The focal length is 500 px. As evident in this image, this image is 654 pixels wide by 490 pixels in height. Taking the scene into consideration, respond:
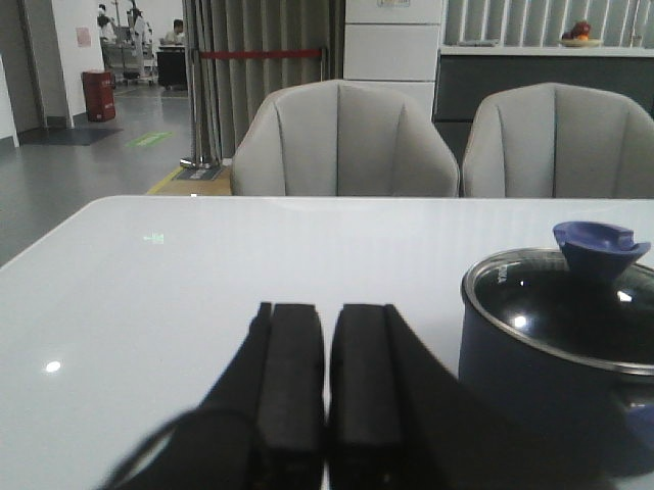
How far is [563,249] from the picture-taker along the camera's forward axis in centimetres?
35.0

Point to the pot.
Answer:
[552, 347]

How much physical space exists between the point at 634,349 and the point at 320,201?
59.9 centimetres

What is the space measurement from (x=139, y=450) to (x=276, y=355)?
309mm

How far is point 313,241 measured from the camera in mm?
694

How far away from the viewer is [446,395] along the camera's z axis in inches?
3.03

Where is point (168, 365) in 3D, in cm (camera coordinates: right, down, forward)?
(-13.7, 12.3, 43.2)

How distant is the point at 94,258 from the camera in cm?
62.8

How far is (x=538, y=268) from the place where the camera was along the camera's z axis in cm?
42.0

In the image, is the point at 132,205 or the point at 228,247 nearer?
the point at 228,247

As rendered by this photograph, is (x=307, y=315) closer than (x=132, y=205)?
Yes

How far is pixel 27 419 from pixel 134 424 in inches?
3.16

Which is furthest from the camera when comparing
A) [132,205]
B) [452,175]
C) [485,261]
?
[452,175]

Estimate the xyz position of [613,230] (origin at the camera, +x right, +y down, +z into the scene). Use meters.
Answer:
(0.205, 0.006, 0.363)

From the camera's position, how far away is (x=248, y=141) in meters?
1.048

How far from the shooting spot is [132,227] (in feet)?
2.393

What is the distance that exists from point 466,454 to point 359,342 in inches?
1.49

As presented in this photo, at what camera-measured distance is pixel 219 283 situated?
1.888ft
